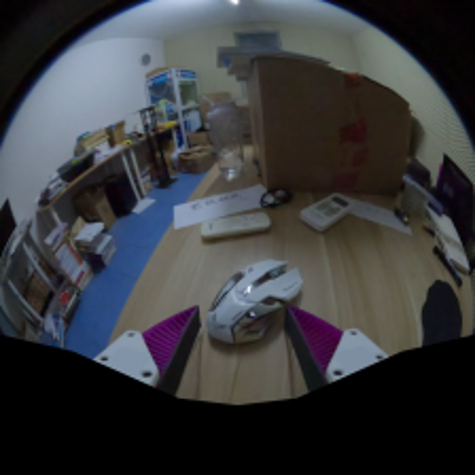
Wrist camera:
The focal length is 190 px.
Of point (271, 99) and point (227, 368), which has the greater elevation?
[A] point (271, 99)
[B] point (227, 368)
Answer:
[A]
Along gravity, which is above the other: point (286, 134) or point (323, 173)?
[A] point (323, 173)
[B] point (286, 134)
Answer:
[B]
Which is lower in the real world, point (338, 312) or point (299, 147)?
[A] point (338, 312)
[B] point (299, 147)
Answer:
[A]
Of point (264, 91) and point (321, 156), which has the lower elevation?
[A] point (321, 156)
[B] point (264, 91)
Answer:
[A]
